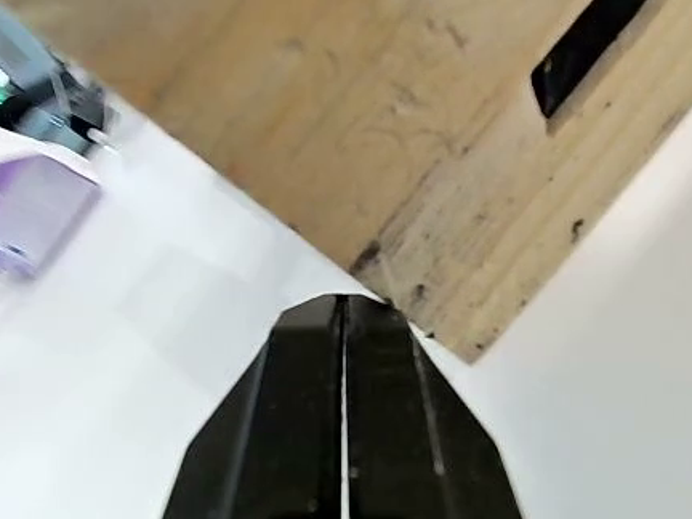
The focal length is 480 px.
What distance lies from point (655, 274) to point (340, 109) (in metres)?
0.091

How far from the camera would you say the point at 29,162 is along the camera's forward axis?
1.383 ft

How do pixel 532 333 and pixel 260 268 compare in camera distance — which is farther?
pixel 260 268

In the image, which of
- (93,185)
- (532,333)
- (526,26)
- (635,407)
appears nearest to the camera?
(526,26)

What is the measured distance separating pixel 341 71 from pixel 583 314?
89 millimetres

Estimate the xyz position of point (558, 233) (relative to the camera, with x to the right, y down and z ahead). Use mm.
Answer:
(52, -6, 120)

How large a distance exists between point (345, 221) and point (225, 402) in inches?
1.30

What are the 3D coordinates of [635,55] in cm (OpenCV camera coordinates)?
(5.8, -4.1, 10.0)

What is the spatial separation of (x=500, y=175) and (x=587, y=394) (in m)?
0.057

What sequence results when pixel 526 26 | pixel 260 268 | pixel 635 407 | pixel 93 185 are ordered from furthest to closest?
pixel 93 185 → pixel 260 268 → pixel 635 407 → pixel 526 26

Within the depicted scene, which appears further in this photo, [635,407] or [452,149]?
[635,407]

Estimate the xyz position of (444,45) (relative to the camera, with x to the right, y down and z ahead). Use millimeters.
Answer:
(15, -32, 74)

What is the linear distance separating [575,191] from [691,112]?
0.048m

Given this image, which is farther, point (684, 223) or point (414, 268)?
point (684, 223)

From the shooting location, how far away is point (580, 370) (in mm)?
115

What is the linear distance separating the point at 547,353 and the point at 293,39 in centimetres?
9.6

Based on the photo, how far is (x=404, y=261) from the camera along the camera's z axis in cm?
8.8

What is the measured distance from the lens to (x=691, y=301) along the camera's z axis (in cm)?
10.9

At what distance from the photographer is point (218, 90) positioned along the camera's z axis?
0.211ft

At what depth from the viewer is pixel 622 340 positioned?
0.114m

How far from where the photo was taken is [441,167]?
0.083 meters

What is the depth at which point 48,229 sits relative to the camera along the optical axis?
1.421 ft

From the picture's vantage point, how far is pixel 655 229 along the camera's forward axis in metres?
0.122
